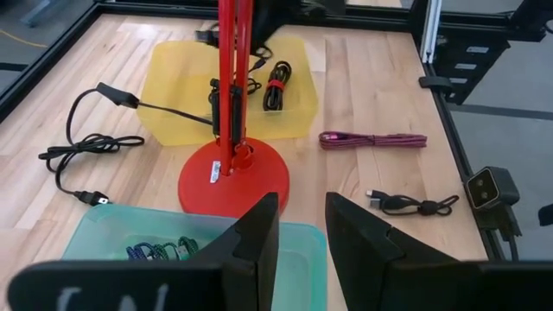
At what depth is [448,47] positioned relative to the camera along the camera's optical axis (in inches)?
25.85

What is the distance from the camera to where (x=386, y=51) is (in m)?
0.593

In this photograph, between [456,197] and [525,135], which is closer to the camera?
[456,197]

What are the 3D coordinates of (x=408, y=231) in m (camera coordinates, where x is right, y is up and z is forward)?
(0.169, -0.096, 0.362)

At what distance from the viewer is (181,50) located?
1.607ft

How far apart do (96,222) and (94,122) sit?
227 mm

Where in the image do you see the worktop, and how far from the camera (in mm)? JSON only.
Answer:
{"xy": [371, 95], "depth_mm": 511}

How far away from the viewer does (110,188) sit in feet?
1.271

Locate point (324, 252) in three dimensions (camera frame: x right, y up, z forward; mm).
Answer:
(47, -97, 287)

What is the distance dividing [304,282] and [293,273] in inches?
0.64

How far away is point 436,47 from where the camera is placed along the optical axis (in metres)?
0.662

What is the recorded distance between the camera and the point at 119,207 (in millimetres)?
304

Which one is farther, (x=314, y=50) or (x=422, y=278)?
(x=314, y=50)

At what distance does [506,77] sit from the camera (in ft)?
6.625

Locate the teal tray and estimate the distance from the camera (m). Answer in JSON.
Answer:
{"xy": [113, 238], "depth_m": 0.332}

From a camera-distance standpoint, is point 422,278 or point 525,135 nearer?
point 422,278

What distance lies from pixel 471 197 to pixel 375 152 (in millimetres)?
141

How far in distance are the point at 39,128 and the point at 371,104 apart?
1.820 feet

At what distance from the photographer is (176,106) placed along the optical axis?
18.98 inches
